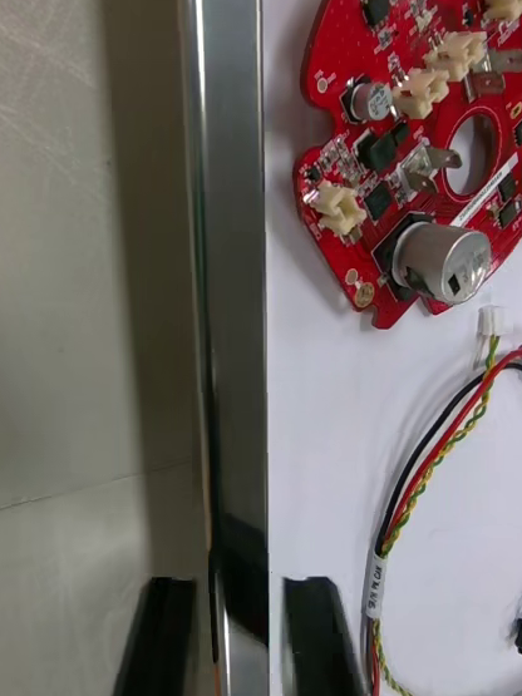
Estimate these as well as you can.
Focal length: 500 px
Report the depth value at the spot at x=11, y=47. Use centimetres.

8 centimeters.

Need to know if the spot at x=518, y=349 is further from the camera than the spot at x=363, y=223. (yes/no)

Yes.

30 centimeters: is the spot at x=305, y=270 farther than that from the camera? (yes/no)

No.

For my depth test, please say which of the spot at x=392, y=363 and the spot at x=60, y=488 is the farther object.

The spot at x=392, y=363.

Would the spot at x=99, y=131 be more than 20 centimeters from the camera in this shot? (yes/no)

No.

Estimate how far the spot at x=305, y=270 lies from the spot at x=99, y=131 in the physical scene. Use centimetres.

5 centimeters.

